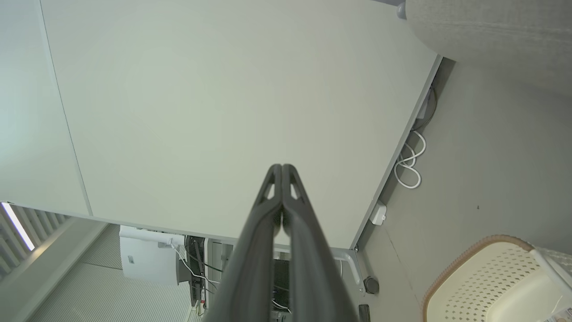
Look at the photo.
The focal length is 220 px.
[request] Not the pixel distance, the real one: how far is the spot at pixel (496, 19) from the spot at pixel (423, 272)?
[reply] about 71.3 cm
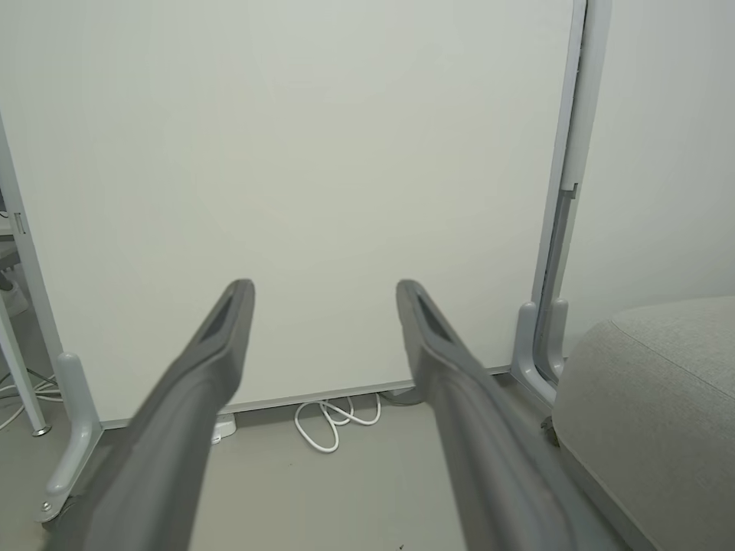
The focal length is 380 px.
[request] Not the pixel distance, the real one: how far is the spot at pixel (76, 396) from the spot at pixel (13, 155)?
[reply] about 45.3 cm
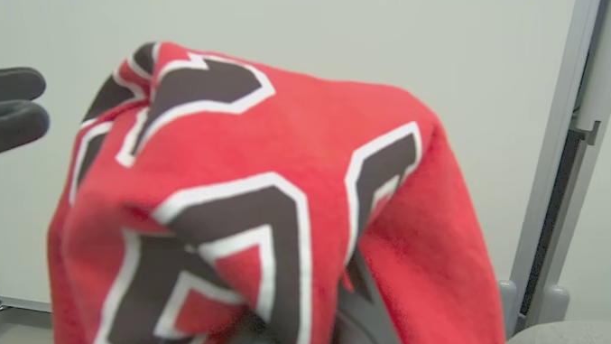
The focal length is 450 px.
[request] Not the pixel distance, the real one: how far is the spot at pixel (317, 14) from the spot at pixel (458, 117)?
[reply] about 24.0 cm
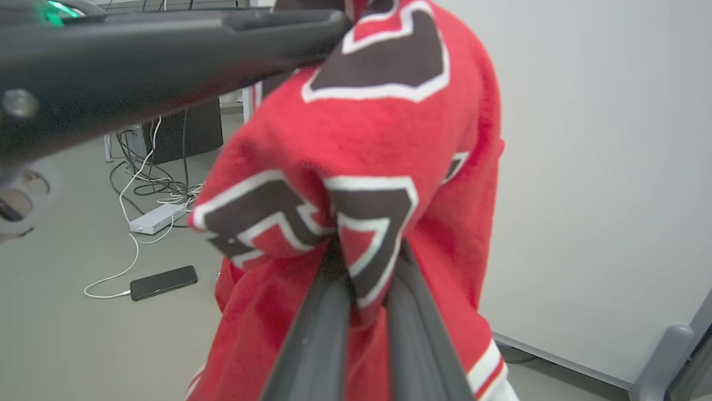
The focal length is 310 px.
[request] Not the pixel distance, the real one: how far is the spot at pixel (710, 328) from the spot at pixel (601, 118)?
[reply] about 42.4 cm
